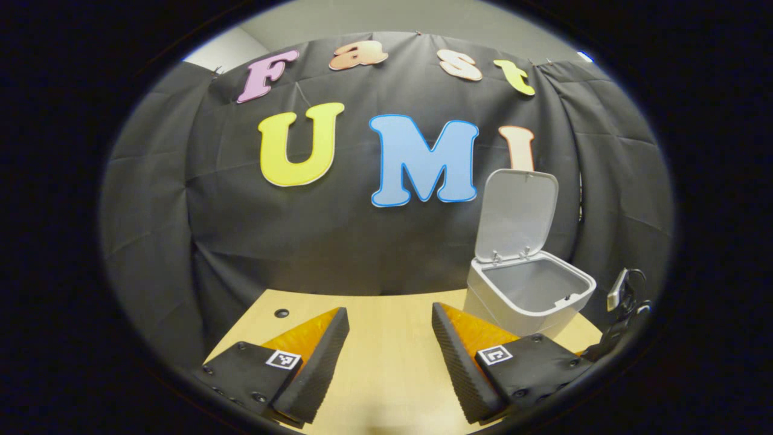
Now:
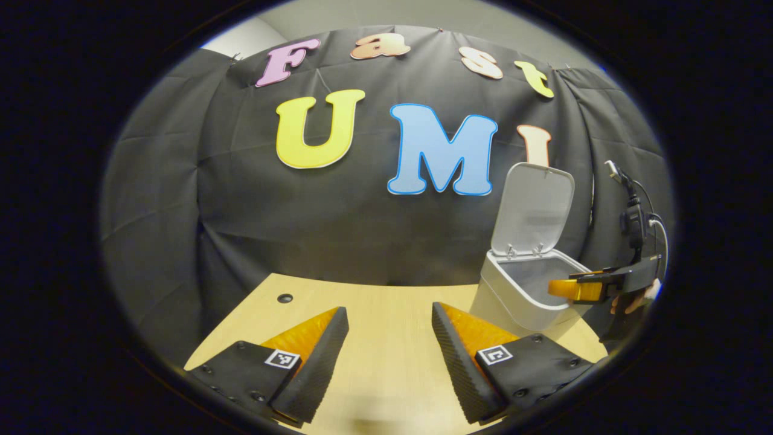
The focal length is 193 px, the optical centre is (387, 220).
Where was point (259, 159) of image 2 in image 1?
[245, 178]
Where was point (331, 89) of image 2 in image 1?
[311, 103]
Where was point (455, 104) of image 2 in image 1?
[435, 111]
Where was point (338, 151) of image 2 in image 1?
[321, 167]
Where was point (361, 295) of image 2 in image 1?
[355, 305]
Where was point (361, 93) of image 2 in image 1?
[340, 106]
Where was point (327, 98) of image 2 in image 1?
[307, 113]
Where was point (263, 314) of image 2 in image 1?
[262, 327]
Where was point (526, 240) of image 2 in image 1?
[512, 244]
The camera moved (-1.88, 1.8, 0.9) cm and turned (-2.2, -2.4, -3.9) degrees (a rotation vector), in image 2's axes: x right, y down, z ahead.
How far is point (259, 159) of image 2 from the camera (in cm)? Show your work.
Match in image 1: (245, 178)
Lens distortion: too large to triangulate
Depth ≈ 55.2 cm
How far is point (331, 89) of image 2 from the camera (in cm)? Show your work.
Match in image 1: (311, 103)
Lens distortion: too large to triangulate
Depth ≈ 49.7 cm
